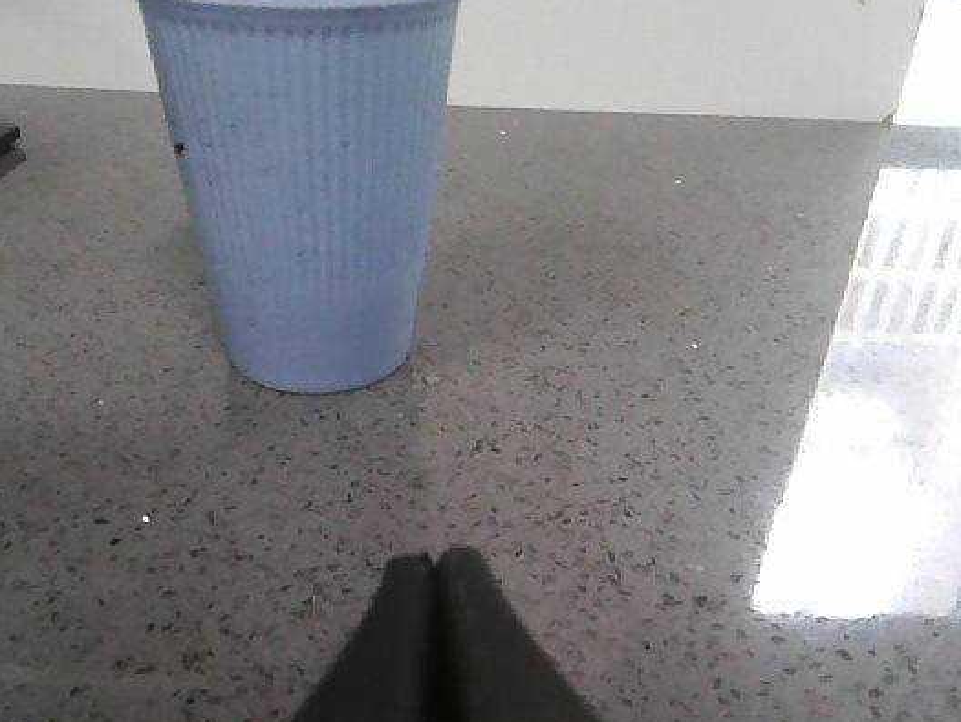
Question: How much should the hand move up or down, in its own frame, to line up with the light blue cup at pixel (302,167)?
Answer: 4.2 centimeters up

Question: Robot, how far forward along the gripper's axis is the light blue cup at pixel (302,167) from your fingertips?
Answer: approx. 11.7 centimeters

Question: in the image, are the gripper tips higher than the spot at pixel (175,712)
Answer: yes

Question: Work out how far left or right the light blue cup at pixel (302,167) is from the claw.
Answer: 3.2 centimeters left

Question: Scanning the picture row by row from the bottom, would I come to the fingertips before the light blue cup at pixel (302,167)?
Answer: yes

